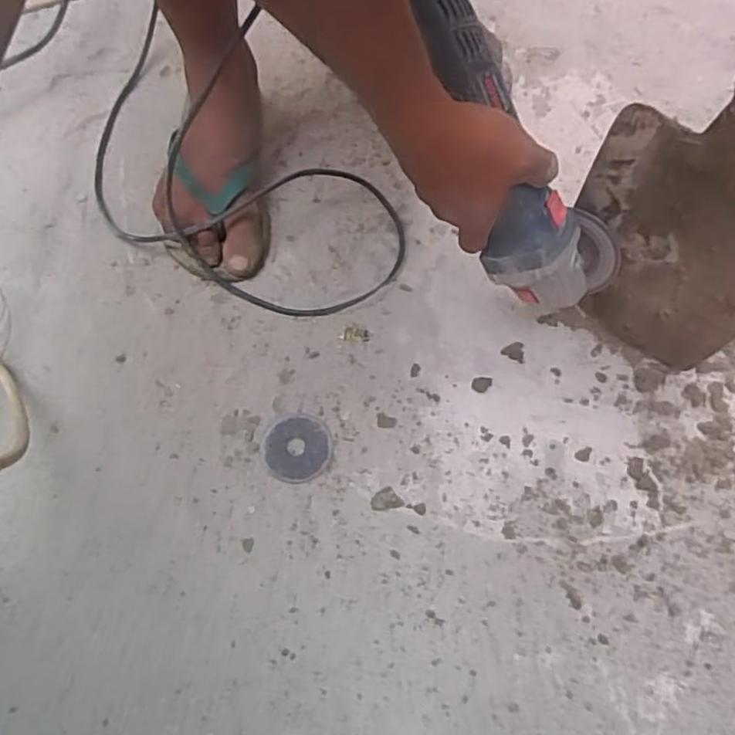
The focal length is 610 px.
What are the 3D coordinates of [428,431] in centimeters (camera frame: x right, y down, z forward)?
(5.5, 5.7, 54.7)

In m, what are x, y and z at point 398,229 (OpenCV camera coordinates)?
(0.032, -0.143, 0.636)

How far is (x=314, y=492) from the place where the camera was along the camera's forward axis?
0.518 metres

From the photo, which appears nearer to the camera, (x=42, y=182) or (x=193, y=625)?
(x=193, y=625)

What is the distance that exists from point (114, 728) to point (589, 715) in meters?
0.346

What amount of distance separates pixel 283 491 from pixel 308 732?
178 millimetres

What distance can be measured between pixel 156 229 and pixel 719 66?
70.8 centimetres

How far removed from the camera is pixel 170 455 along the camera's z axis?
53.0 centimetres

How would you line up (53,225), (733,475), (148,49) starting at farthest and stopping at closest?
1. (148,49)
2. (53,225)
3. (733,475)

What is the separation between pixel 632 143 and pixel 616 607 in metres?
0.356

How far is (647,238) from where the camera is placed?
48.7 centimetres

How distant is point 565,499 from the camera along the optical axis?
1.727ft

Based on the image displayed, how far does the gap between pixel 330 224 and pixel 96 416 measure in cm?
29.6

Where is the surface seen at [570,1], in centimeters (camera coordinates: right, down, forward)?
(27.6, -49.7, 83.5)

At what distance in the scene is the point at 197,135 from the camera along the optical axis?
585 mm

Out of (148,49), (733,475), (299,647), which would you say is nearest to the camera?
(299,647)

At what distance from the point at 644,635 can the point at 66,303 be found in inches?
22.88

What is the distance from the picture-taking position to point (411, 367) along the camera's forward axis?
573mm

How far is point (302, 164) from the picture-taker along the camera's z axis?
0.679 metres

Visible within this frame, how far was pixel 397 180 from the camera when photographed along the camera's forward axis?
67.1 centimetres

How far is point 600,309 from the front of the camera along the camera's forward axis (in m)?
0.577

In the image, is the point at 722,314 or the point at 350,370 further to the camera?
the point at 350,370

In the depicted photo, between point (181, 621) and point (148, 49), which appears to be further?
point (148, 49)
